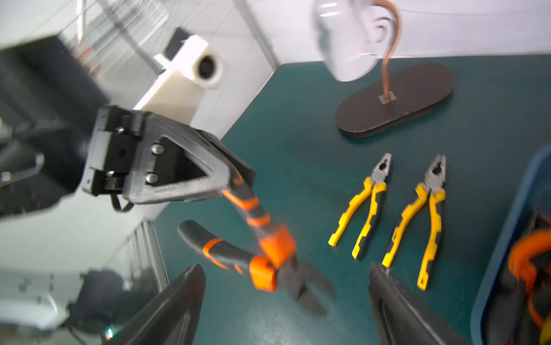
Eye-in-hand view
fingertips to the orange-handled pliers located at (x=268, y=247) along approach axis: 2.6 centimeters
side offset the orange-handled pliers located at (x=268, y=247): left 0.9 centimeters
